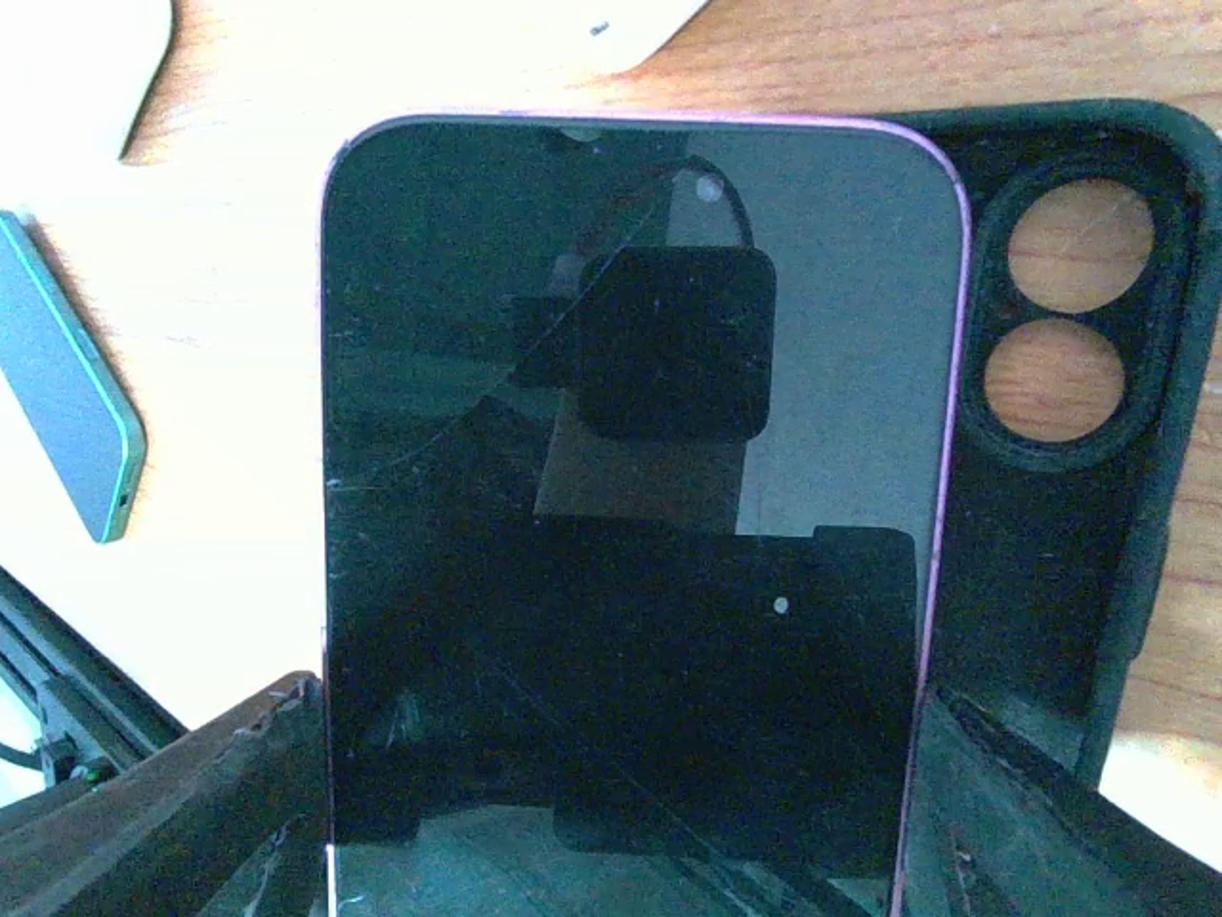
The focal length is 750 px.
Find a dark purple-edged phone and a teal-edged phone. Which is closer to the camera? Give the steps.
Dark purple-edged phone: at (642, 358), depth: about 8.3 cm
Teal-edged phone: at (79, 409), depth: about 29.6 cm
Compare the depths: 8.3 < 29.6
Answer: dark purple-edged phone
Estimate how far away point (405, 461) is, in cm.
8.6
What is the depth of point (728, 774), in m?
0.089
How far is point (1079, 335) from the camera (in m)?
0.099
